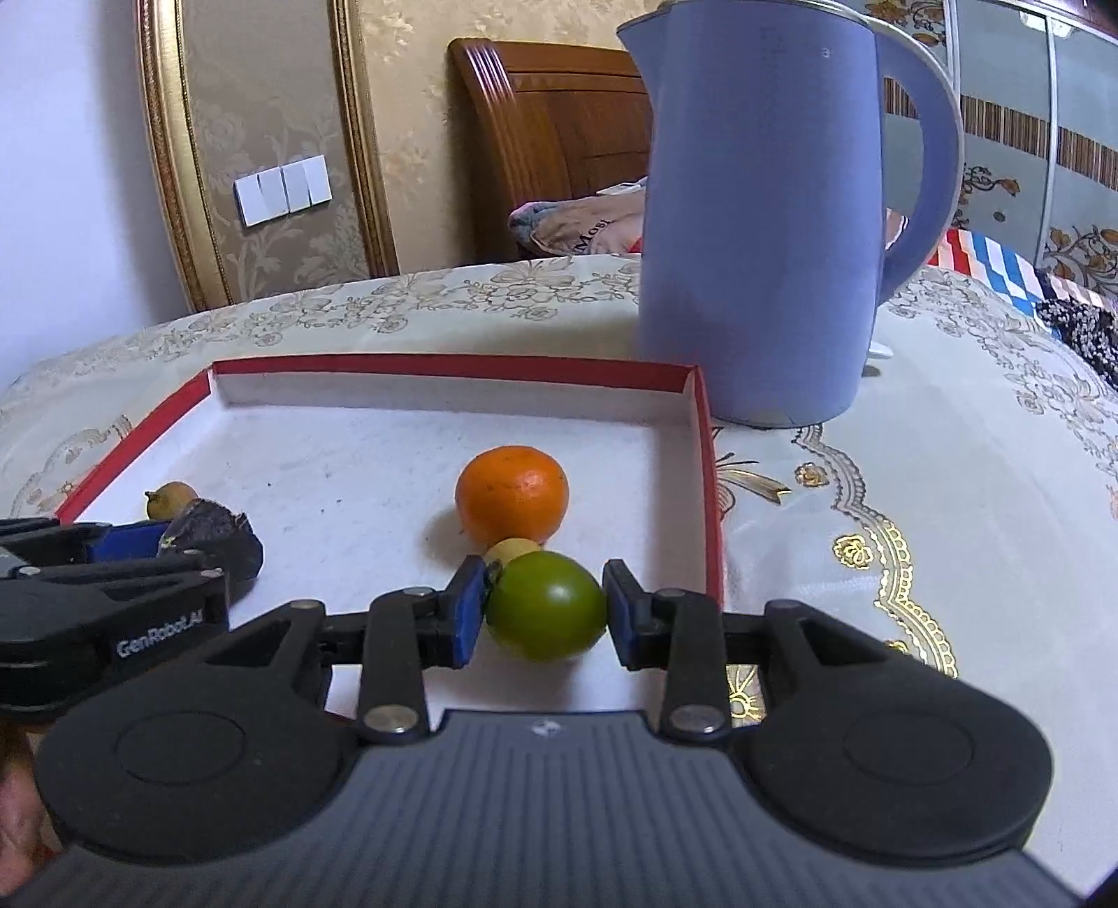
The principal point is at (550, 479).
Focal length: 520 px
<question>xyz of the blue kettle relative to the camera, in meters, axes x forward, y right, z up.</question>
<answer>(0.232, 0.110, 0.087)</answer>
<question>How many meters is the mandarin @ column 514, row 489 from the camera along each axis? The axes are x forward, y right, z up; give signed x, y, z.</question>
<answer>(0.188, -0.011, -0.017)</answer>
